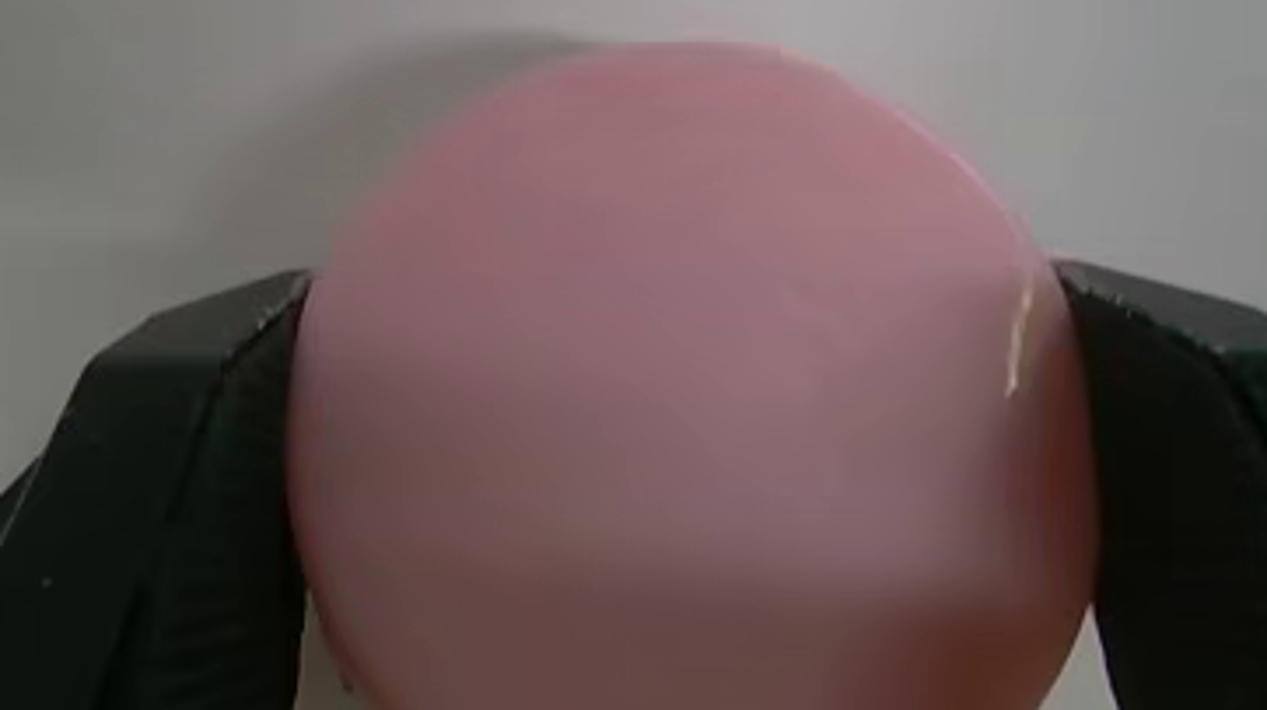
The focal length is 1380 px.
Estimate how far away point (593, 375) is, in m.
0.09
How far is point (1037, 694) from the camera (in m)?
0.08
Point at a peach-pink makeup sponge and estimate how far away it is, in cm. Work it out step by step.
Position in the image: (691, 456)
Opposite edges: (292, 454), (1090, 454)
Size in the image = 1090 - 292 = 798 px
Real size ≈ 5.1 cm
Distance from the camera = focal length * real size / size in the image = 1380 * 5.1 / 798 = 8.8 cm
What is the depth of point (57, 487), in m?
0.07
